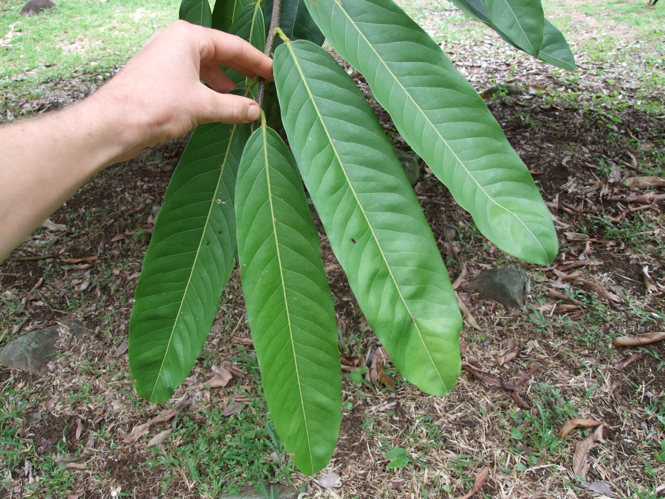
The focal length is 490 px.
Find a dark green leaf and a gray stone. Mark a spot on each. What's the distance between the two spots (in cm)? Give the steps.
Dark green leaf: at (370, 215), depth: about 39.5 cm
Gray stone: at (502, 286), depth: about 81.8 cm
Gap across the image: about 26.8 cm
Depth gap = 81.8 - 39.5 = 42.3 cm
Total distance = sqrt(gap across the image^2 + depth gap^2) = sqrt(26.8^2 + 42.3^2) = 50.1 cm
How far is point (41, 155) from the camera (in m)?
0.362
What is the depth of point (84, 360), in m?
0.791
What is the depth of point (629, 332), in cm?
74.8
